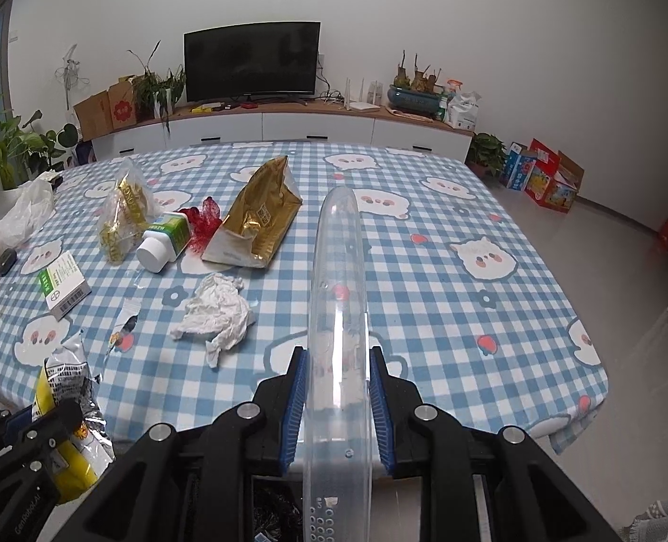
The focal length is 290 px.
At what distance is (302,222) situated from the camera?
0.379 meters

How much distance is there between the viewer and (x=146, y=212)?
0.320 meters

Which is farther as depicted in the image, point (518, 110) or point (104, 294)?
point (518, 110)

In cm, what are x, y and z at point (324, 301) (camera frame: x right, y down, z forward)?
(-0.5, 1.5, 14.6)

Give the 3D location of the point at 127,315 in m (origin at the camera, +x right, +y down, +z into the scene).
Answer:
(-0.215, 0.043, 0.246)

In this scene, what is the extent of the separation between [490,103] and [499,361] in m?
1.885

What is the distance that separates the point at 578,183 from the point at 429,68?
1343mm

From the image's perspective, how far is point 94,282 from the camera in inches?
10.68

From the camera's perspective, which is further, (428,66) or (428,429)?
(428,66)

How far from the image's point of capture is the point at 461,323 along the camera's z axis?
0.276 meters

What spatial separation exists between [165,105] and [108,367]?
1.570 m

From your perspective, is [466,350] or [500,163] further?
[500,163]

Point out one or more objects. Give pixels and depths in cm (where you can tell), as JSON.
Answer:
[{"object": "torn sachet", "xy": [127, 322], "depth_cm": 23.9}, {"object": "long clear plastic case", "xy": [336, 307]}]

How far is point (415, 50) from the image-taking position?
4.094ft

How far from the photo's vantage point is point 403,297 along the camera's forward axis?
0.973 feet

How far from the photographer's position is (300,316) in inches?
10.55

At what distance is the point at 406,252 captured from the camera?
0.351m

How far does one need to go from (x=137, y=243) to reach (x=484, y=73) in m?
1.942
